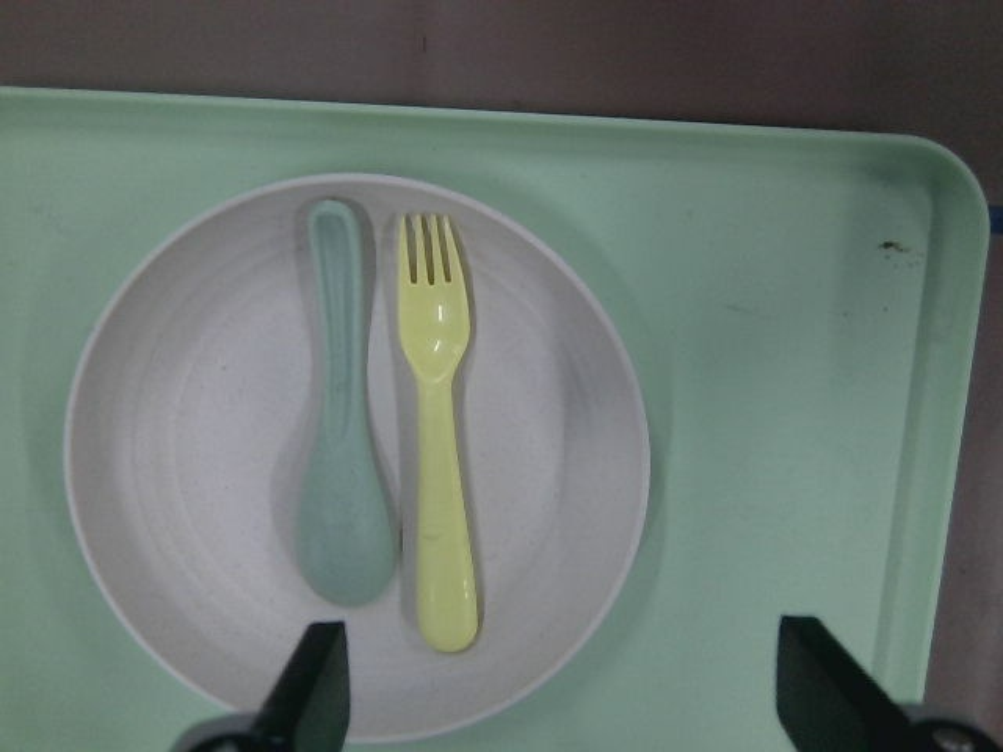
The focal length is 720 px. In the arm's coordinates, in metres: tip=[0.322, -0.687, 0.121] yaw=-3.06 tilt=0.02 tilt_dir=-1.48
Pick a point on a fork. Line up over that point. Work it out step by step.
Fork: pixel (433, 317)
Spot straight below the gripper: (538, 506)
Gap right in the picture ≈ -0.036 m
Gap up in the picture ≈ 0.073 m
Picture right, in the arm's axes = (cos(yaw), sin(yaw)) = (cos(-3.06), sin(-3.06)) = (-0.997, -0.082)
Picture up, in the arm's axes = (-sin(yaw), cos(yaw)) = (0.082, -0.997)
Move = gap right · picture right + gap up · picture up = -0.036 · (-0.997, -0.082) + 0.073 · (0.082, -0.997) = (0.042, -0.070) m
Goal = tip + move = (0.322, -0.687) + (0.042, -0.070) = (0.364, -0.757) m
Length of the move = √(0.042² + (-0.070)²) = 0.082 m
Lined up before moving (within 0.02 m)? 0.082 ≥ 0.02, so no
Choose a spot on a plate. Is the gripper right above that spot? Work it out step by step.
Plate: pixel (196, 395)
Spot straight below the gripper: (538, 506)
Gap right in the picture ≈ -0.125 m
Gap up in the picture ≈ 0.045 m
Picture right, in the arm's axes = (cos(yaw), sin(yaw)) = (cos(-3.06), sin(-3.06)) = (-0.997, -0.082)
Picture up, in the arm's axes = (-sin(yaw), cos(yaw)) = (0.082, -0.997)
Move = gap right · picture right + gap up · picture up = -0.125 · (-0.997, -0.082) + 0.045 · (0.082, -0.997) = (0.128, -0.035) m
Goal = tip + move = (0.322, -0.687) + (0.128, -0.035) = (0.450, -0.722) m
Length of the move = √(0.128² + (-0.035)²) = 0.133 m
Lined up (within 0.02 m)? 0.133 ≥ 0.02, so no
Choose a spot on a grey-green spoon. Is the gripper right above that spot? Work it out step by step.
Grey-green spoon: pixel (347, 541)
Spot straight below the gripper: (538, 506)
Gap right in the picture ≈ -0.072 m
Gap up in the picture ≈ -0.011 m
Picture right, in the arm's axes = (cos(yaw), sin(yaw)) = (cos(-3.06), sin(-3.06)) = (-0.997, -0.082)
Picture up, in the arm's axes = (-sin(yaw), cos(yaw)) = (0.082, -0.997)
Move = gap right · picture right + gap up · picture up = -0.072 · (-0.997, -0.082) + (-0.011) · (0.082, -0.997) = (0.071, 0.017) m
Goal = tip + move = (0.322, -0.687) + (0.071, 0.017) = (0.393, -0.670) m
Length of the move = √(0.071² + 0.017²) = 0.073 m
Lined up (within 0.02 m)? 0.073 ≥ 0.02, so no
